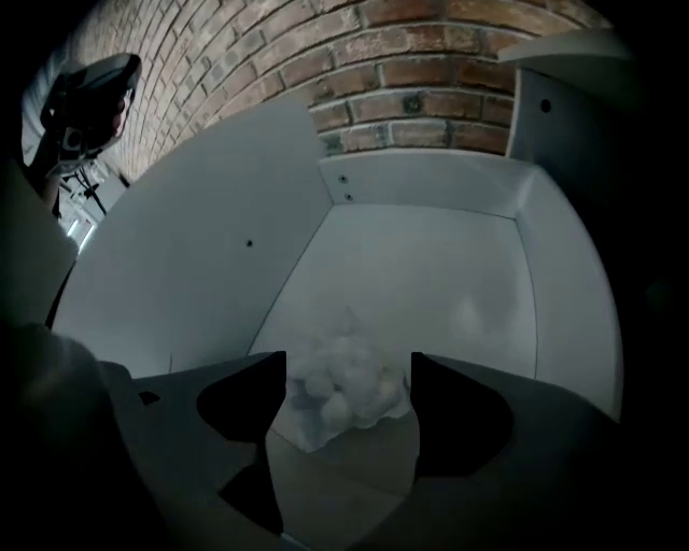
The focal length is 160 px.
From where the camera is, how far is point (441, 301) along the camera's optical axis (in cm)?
22.6

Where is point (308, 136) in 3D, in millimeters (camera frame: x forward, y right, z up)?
(319, -89, 334)

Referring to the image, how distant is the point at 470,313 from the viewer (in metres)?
0.200

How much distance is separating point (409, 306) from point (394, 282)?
50 mm

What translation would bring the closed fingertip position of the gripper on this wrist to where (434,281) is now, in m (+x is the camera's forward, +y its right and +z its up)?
(0.143, 0.153, 0.042)

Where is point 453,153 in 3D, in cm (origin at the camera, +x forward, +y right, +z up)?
(24.1, 21.2, 23.8)

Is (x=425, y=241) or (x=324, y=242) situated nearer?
(x=425, y=241)

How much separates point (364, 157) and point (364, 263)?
0.244 metres

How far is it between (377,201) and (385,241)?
0.498 feet

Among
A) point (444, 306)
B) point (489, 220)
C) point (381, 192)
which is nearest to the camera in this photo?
point (444, 306)

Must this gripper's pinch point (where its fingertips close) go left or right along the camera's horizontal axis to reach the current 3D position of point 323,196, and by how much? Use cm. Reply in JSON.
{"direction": "left", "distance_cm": 5.6}

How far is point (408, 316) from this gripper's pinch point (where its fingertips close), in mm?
160

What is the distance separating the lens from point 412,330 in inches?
8.51

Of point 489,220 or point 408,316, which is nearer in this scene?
point 408,316

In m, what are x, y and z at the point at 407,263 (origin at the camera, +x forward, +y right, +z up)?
(0.287, 0.113, 0.021)

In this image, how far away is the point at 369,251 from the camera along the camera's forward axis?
0.332 meters

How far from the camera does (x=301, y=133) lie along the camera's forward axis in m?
0.315

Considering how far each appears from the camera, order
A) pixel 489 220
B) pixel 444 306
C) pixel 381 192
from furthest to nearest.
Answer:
1. pixel 381 192
2. pixel 489 220
3. pixel 444 306

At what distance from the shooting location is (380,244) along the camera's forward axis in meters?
0.334

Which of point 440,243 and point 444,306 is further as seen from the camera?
point 440,243

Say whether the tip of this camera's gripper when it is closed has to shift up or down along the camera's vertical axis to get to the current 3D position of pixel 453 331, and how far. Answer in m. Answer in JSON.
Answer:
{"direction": "down", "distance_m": 0.026}

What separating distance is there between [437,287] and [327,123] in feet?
1.300

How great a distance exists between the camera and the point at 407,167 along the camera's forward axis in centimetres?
30.6

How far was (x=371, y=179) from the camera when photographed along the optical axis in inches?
14.37

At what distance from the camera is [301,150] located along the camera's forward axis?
338mm

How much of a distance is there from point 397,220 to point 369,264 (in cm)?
14.4

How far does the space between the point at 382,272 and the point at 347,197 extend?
273mm
